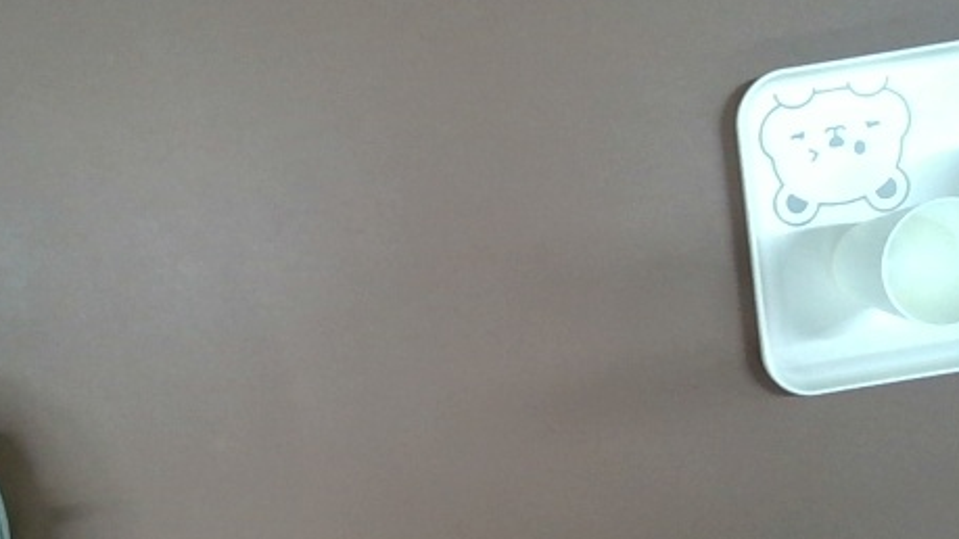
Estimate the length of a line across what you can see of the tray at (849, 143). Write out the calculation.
Actual span ≈ 22.2 cm
Opposite edges: (903, 51), (953, 371)
Span in the image = √((953 - 903)² + (371 - 51)²) = 324 px
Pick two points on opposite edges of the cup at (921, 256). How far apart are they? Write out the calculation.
Actual span ≈ 7.2 cm
Opposite edges: (907, 210), (942, 324)
Span in the image = √((942 - 907)² + (324 - 210)²) = 119 px
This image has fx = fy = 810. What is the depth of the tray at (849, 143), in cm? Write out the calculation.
Distance from the camera = focal length × actual span / span in the image = 810 × 22.2 / 324 = 55.5 cm
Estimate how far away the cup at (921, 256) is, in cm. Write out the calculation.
Distance from the camera = focal length × actual span / span in the image = 810 × 7.2 / 119 = 49.0 cm
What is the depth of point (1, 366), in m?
0.572
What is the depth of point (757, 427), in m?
0.574
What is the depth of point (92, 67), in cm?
54.7
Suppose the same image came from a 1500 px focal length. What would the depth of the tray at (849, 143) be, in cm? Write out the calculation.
Distance from the camera = focal length × actual span / span in the image = 1500 × 22.2 / 324 = 102.8 cm
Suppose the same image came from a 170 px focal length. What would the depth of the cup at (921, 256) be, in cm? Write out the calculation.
Distance from the camera = focal length × actual span / span in the image = 170 × 7.2 / 119 = 10.3 cm
